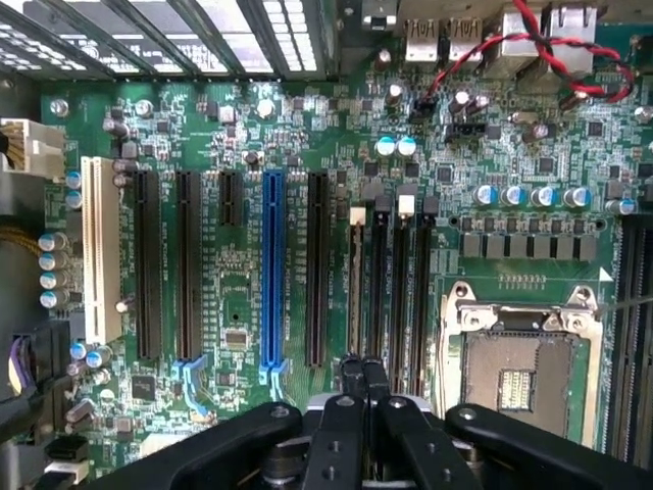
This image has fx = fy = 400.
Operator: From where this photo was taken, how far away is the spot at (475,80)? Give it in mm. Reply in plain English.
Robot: Approximately 181 mm.
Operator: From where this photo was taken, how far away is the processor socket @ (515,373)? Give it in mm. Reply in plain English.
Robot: Approximately 190 mm.
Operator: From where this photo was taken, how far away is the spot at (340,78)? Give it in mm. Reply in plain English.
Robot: Approximately 185 mm.
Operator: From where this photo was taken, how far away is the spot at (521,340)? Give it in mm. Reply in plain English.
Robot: Approximately 188 mm.
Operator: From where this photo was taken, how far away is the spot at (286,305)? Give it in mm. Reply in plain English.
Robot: Approximately 195 mm.
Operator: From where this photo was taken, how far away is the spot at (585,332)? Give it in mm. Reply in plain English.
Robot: Approximately 185 mm.
